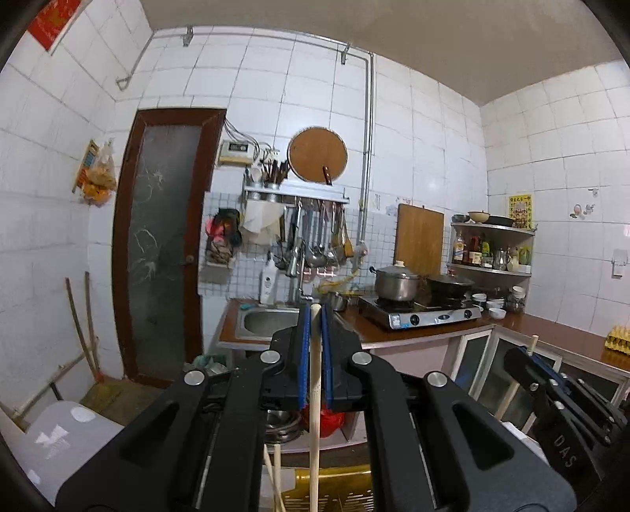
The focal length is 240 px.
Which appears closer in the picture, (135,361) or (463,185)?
(135,361)

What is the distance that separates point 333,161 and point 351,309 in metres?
0.897

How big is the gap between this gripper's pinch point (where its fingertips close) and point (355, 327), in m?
1.039

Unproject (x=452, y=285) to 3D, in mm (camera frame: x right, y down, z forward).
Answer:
(794, 200, 1238)

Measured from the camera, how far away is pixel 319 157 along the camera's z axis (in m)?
1.398

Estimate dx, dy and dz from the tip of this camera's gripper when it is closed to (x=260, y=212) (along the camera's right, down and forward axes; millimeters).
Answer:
(-272, -227, 1064)

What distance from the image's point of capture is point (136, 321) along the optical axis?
4.019 feet

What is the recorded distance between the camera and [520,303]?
4.378ft

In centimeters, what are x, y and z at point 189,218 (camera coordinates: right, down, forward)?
(-72.5, -18.8, 126.4)

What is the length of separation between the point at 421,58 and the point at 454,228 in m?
1.438

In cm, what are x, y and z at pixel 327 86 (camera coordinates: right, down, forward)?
(8.2, -113.1, 139.4)

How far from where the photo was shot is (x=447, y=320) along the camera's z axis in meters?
1.114

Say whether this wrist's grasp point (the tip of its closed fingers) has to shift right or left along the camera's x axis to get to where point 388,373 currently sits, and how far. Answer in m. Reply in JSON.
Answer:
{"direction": "right", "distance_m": 0.024}

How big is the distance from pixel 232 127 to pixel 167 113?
0.472 meters

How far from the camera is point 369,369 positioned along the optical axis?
0.235ft

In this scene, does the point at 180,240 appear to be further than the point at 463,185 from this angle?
No

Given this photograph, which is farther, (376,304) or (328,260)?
(328,260)

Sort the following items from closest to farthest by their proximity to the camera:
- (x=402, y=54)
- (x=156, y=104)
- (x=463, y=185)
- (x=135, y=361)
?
(x=156, y=104)
(x=135, y=361)
(x=402, y=54)
(x=463, y=185)

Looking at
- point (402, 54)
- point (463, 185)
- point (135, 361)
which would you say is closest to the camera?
point (135, 361)

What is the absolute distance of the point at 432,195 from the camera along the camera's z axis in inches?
64.92

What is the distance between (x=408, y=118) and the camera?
1.564 meters

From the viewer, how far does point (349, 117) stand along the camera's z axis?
1.448 metres

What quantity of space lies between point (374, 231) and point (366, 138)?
631 millimetres

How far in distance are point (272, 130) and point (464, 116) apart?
1.815 m

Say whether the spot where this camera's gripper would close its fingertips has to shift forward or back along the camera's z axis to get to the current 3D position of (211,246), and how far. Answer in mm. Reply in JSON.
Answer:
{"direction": "forward", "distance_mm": 1011}

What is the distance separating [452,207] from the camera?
1709 millimetres

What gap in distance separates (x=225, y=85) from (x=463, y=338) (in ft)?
6.829
